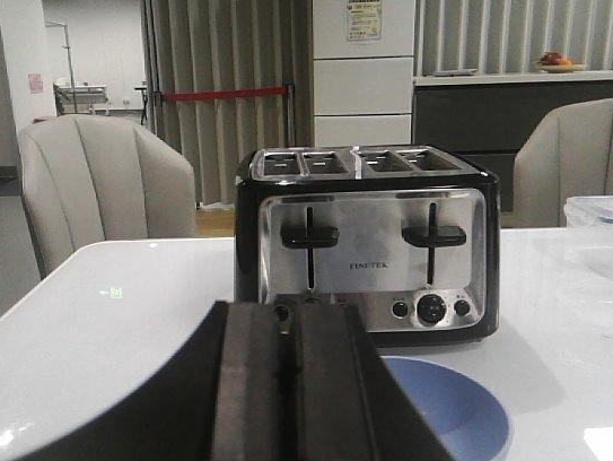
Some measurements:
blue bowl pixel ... (455, 418)
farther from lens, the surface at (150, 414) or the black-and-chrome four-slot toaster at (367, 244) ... The black-and-chrome four-slot toaster at (367, 244).
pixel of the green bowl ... Not found.
